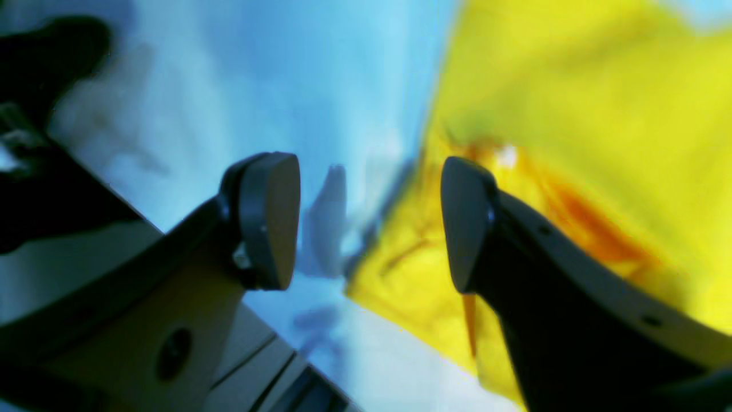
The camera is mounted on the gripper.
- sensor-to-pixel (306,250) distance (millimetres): 260
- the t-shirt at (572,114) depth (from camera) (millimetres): 182
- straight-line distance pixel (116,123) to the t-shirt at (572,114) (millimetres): 388
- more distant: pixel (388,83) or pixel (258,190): pixel (388,83)
